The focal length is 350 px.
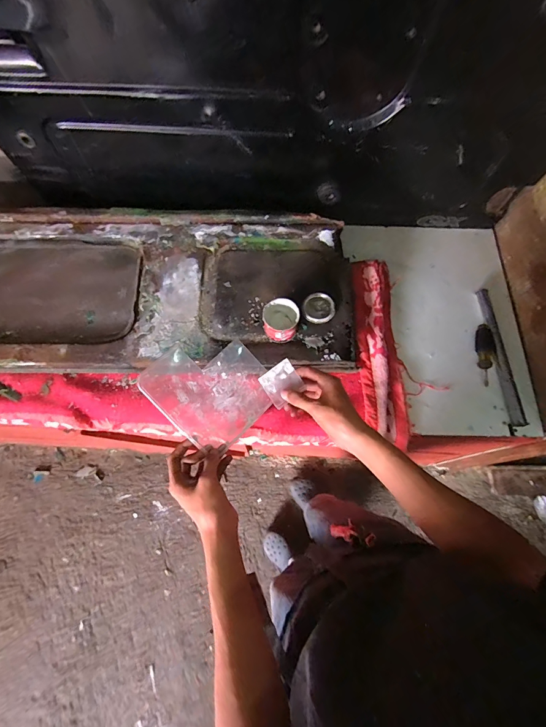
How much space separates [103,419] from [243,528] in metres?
0.77

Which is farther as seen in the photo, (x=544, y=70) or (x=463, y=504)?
(x=544, y=70)

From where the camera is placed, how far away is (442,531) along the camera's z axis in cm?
41.2

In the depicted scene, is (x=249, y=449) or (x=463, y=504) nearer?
(x=463, y=504)

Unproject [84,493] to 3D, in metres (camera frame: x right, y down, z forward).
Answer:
(-0.709, 0.490, 1.315)

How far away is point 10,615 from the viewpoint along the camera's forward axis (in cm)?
119.1

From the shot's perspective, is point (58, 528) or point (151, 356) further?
point (58, 528)

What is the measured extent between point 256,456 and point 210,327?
766 millimetres

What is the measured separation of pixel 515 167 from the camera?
2.649 ft

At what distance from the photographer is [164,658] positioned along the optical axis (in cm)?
113.9

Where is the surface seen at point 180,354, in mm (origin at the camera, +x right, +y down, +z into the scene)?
(-136, -13, 514)

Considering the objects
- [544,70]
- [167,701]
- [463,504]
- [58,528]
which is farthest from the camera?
[58,528]

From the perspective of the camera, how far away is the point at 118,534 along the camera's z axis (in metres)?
1.26

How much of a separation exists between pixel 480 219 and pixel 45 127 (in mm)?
1026

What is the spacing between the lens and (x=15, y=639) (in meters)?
1.16

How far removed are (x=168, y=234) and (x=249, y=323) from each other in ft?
0.96

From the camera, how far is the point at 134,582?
4.001 feet

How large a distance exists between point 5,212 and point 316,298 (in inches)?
29.44

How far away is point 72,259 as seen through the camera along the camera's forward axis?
79.9 cm

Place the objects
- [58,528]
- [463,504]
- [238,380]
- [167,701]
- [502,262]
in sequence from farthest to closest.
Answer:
[58,528]
[167,701]
[502,262]
[238,380]
[463,504]

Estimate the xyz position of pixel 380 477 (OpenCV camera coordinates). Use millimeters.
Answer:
(142, 151, 461)

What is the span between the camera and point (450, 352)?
2.687 feet

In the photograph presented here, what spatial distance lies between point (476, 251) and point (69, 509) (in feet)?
5.21
